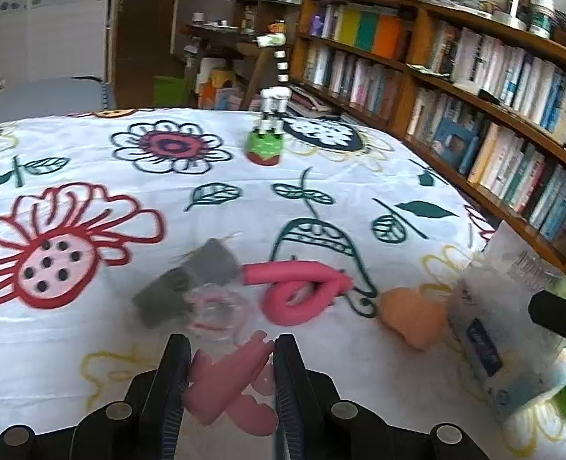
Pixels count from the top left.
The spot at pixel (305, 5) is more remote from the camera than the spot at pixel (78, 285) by 1.32 meters.
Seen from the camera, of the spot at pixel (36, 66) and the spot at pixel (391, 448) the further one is the spot at pixel (36, 66).
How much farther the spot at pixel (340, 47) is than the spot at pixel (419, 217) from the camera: 0.99 meters.
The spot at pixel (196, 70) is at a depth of 2.69 meters.
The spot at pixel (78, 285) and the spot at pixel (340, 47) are 1.52 meters apart.
